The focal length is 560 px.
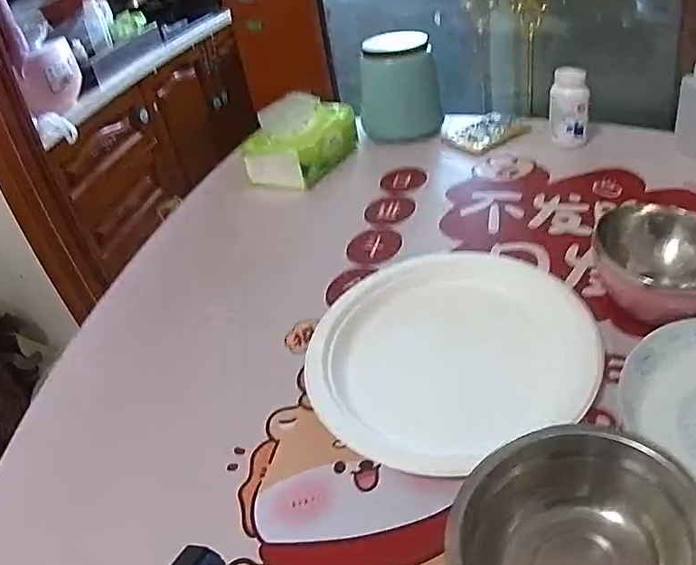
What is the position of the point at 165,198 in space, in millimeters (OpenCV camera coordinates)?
(-607, -294, 1772)

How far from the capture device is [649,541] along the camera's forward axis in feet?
0.917

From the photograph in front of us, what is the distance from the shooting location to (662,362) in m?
0.373

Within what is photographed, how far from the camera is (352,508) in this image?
35.3 cm

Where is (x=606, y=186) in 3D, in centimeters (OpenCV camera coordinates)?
(29.7, -12.4, 60.1)

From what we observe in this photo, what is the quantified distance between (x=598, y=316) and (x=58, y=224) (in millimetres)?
1292

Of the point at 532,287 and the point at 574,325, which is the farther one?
the point at 532,287

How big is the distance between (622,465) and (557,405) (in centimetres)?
8.6

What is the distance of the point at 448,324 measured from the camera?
1.533ft

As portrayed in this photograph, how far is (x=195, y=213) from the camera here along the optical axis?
0.721 metres

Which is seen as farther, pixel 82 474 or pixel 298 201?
pixel 298 201

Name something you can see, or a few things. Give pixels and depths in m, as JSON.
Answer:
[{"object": "steel bowl", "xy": [581, 551], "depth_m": 0.290}]

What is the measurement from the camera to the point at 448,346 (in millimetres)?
447

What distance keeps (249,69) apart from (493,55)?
0.401 metres

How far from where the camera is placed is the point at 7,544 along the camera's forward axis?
0.385 m

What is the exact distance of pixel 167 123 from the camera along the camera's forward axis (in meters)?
1.742

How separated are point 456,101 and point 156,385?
2.000ft
